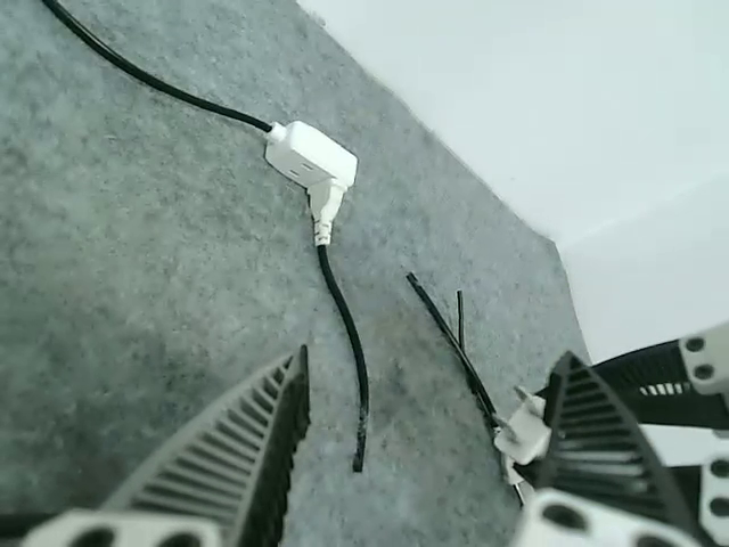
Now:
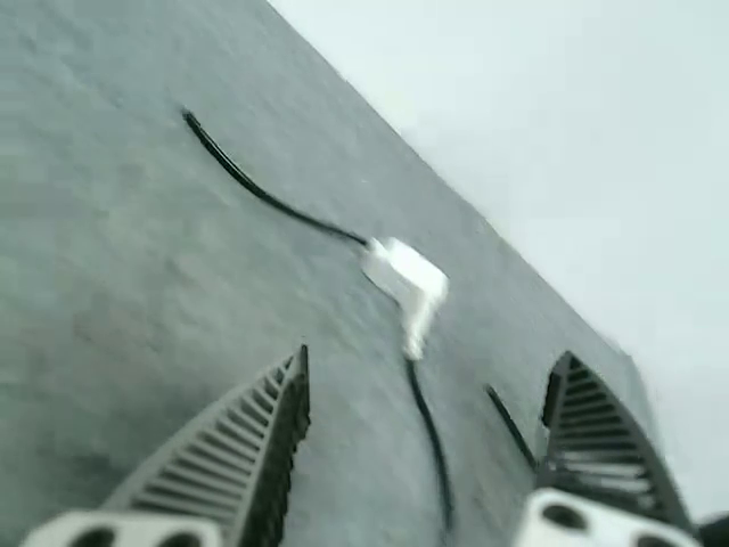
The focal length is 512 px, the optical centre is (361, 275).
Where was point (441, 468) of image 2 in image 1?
[360, 354]
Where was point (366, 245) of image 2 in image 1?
[269, 132]
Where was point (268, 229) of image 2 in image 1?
[141, 109]
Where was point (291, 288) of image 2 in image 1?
[176, 177]
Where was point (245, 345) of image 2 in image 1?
[122, 239]
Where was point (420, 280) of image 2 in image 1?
[329, 166]
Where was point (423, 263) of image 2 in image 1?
[330, 146]
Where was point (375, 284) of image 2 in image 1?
[280, 172]
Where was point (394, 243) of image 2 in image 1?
[300, 127]
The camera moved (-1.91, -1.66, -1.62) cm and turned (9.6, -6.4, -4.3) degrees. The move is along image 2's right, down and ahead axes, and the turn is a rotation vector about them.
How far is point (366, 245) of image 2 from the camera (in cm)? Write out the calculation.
In image 1: (269, 132)
Lens distortion: small
With the camera's turn undone = (269, 132) rotated by (-9.6, 6.4, 4.3) degrees = (336, 218)
Parallax in x = 336 - 366 = -30 px
Pixels from centre = 336 - 361 = -25 px
Depth = (focal length * move right - pixels from centre * move ahead) / parallax = (512 * (-1.91) - (-25) * (-1.62)) / (-30) = (-977.92 - 40.5) / (-30) = -1018.42 / (-30) = 33.9 cm
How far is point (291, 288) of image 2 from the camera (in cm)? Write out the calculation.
In image 1: (176, 177)
Lens distortion: small
With the camera's turn undone = (176, 177) rotated by (-9.6, 6.4, 4.3) degrees = (246, 255)
Parallax in x = 246 - 291 = -45 px
Pixels from centre = 246 - 361 = -115 px
Depth = (focal length * move right - pixels from centre * move ahead) / parallax = (512 * (-1.91) - (-115) * (-1.62)) / (-45) = (-977.92 - 186.3) / (-45) = -1164.22 / (-45) = 25.9 cm
